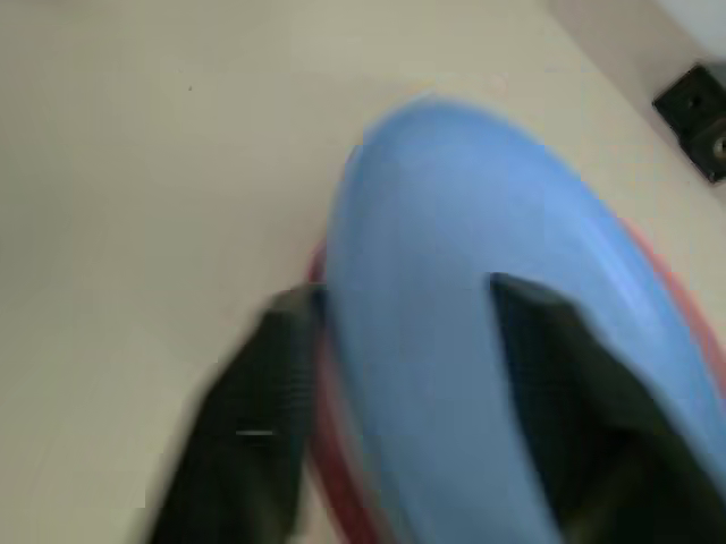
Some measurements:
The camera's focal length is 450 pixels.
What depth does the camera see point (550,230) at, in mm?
209
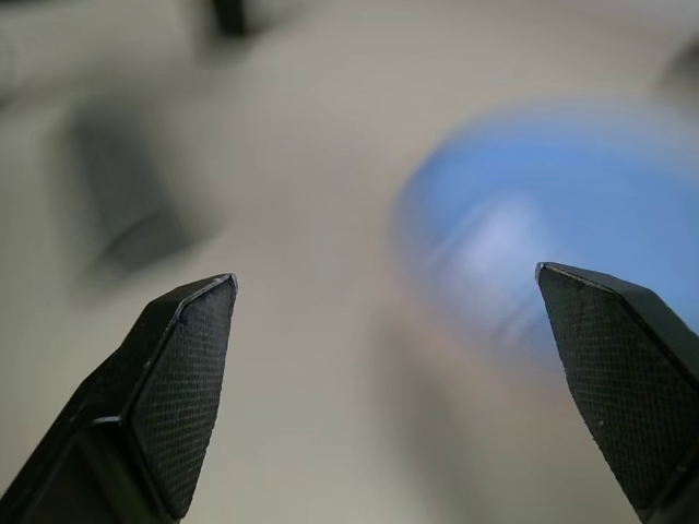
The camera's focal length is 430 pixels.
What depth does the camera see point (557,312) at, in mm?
92
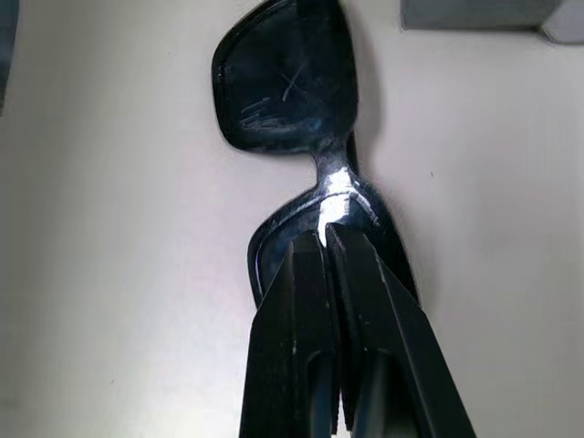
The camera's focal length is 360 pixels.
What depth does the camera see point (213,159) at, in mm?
131
